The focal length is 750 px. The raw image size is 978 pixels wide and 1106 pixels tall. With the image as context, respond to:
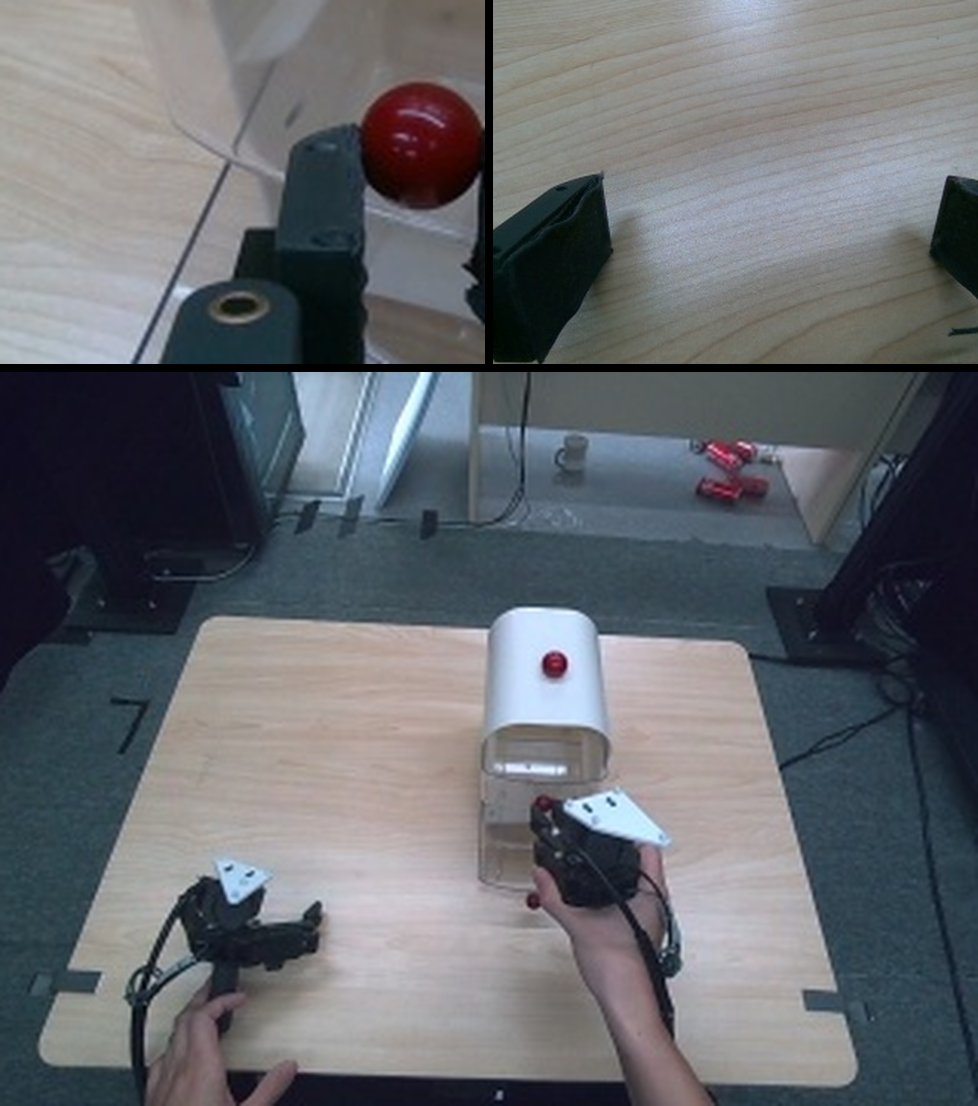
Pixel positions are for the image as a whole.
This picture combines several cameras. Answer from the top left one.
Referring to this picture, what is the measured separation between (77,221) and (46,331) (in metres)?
0.046

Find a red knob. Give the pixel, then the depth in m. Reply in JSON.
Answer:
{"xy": [421, 142], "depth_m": 0.103}

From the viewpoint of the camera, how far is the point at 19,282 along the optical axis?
11.00 inches

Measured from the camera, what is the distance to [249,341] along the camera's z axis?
68 mm

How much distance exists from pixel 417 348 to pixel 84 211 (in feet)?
0.447

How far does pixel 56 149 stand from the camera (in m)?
0.319

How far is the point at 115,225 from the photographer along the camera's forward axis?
287mm

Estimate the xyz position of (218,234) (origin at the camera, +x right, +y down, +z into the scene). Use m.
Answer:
(-0.007, 0.019, 0.274)

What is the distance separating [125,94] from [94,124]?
0.80 inches

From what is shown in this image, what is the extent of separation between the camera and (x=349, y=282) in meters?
0.075

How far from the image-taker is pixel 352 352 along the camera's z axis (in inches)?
3.04

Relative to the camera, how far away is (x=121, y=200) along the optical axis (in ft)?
0.965

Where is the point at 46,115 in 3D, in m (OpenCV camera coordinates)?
(-0.082, -0.029, 0.334)

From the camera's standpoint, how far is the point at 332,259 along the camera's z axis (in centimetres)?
7.5
